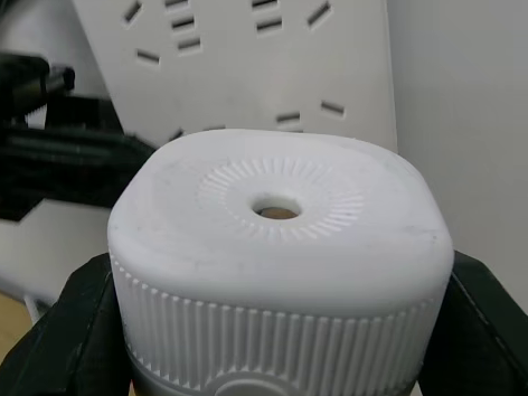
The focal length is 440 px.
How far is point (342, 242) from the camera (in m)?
0.066
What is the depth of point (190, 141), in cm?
9.6
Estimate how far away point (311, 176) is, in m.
0.086
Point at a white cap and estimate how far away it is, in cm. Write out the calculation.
Pixel: (277, 332)
Edge pixels: (115, 282), (436, 313)
Size in the image = √((436 - 115)² + (313 - 282)²) = 322 px
Physical size ≈ 4.9 cm
Distance = focal length × physical size / size in the image = 440 × 4.9 / 322 = 6.7 cm
